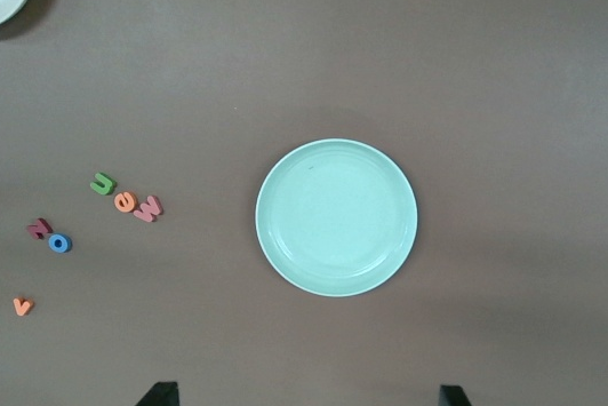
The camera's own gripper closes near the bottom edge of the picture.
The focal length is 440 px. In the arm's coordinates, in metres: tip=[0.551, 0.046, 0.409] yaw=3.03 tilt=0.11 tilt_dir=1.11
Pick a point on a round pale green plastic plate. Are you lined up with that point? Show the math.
Round pale green plastic plate: pixel (335, 208)
Where the gripper would land: (342, 210)
Error right in the image ≈ -0.009 m
Error up in the image ≈ 0.002 m
Image right, in the arm's axes = (cos(yaw), sin(yaw)) = (cos(3.03), sin(3.03)) = (-0.994, 0.111)
Image up, in the arm's axes = (-sin(yaw), cos(yaw)) = (-0.111, -0.994)
Move = error right × image right + error up × image up = -0.009 × (-0.994, 0.111) + 0.002 × (-0.111, -0.994) = (0.009, -0.003) m
Target = tip + move = (0.551, 0.046) + (0.009, -0.003) = (0.560, 0.043) m
Distance to move = √(0.009² + (-0.003)²) = 0.009 m
Lined up (within 0.02 m)? 0.009 < 0.02, so yes
